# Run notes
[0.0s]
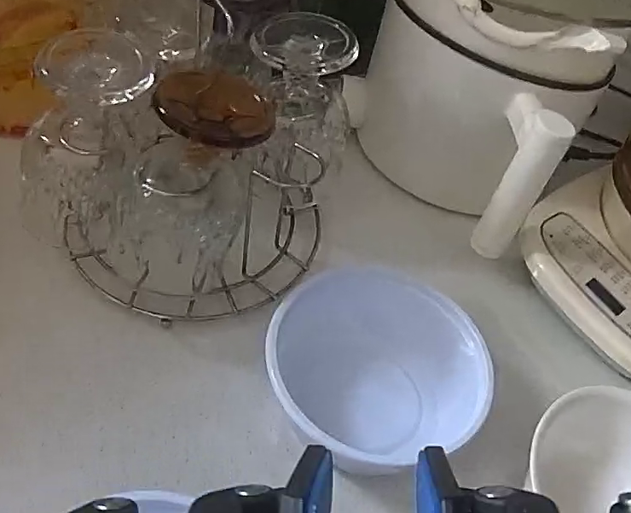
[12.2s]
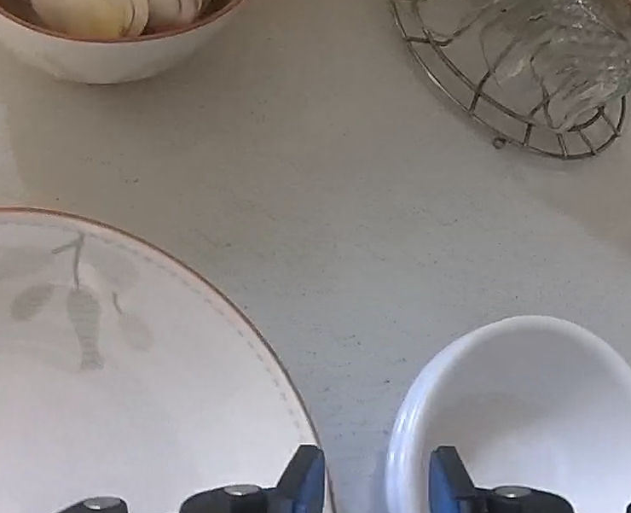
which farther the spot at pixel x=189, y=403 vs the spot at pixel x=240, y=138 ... the spot at pixel x=240, y=138
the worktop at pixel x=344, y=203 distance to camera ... 281 mm
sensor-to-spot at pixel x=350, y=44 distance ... 318 mm
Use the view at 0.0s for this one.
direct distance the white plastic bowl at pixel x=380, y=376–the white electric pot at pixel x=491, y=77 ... 196 mm
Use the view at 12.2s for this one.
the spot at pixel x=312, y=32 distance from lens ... 313 mm
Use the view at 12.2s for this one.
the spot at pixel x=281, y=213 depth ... 270 mm
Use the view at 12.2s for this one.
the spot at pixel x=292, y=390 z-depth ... 185 mm
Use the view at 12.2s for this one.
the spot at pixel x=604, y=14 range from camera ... 251 mm
